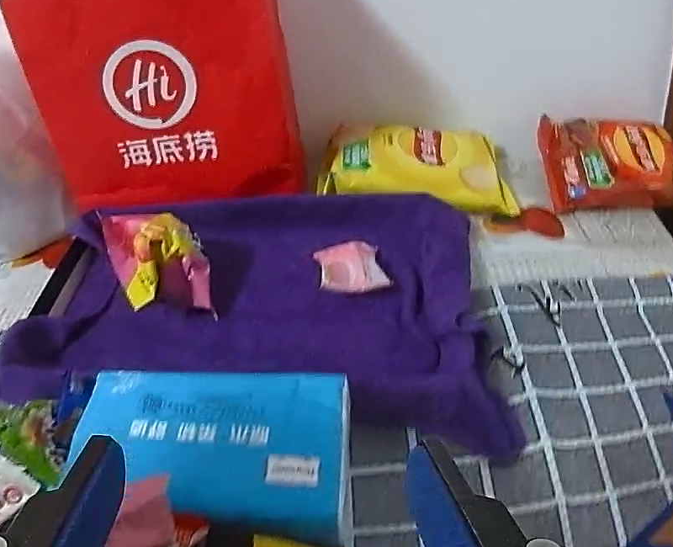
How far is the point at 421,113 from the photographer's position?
543 millimetres

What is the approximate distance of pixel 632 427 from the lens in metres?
0.299

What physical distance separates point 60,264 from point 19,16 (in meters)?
0.228

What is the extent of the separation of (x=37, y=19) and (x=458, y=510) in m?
0.452

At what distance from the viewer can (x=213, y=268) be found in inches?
17.33

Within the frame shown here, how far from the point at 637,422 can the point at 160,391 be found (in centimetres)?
31.1

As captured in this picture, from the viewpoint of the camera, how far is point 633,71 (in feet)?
1.653

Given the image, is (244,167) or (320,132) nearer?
(244,167)

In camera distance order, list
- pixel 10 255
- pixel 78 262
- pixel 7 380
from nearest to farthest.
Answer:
pixel 7 380 → pixel 78 262 → pixel 10 255

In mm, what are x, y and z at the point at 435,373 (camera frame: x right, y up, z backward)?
(62, -61, -315)

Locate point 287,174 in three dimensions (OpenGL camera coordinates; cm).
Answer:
(-4.3, 8.9, -46.1)

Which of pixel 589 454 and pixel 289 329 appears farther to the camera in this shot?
pixel 289 329

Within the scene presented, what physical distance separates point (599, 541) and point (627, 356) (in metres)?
0.149

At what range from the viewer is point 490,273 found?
0.417 m

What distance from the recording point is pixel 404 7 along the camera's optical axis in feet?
1.546

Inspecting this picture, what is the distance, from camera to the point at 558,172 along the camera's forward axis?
0.494 m

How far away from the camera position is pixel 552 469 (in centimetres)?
28.2

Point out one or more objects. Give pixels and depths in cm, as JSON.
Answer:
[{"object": "purple towel", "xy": [280, 312], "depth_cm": 39.4}, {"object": "red bag", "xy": [162, 77], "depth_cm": 39.4}, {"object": "yellow crisp bag", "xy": [415, 161], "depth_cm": 48.4}]
